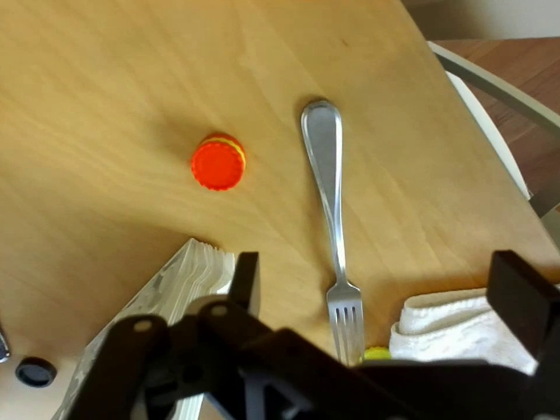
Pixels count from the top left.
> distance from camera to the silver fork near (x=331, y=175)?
0.272 metres
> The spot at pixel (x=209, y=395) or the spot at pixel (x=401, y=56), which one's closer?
the spot at pixel (x=209, y=395)
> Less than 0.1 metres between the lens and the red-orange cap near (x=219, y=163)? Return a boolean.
false
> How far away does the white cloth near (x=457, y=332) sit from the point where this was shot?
0.313 metres
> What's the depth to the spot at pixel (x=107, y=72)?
0.253 metres
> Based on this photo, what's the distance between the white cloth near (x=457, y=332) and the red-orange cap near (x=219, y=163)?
0.213 metres
